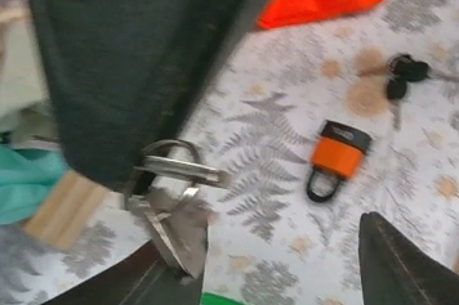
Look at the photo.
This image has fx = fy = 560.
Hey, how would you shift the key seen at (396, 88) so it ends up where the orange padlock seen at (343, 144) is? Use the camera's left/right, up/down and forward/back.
left by 5.2 cm, then down by 5.3 cm, then back by 2.8 cm
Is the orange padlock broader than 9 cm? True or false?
false
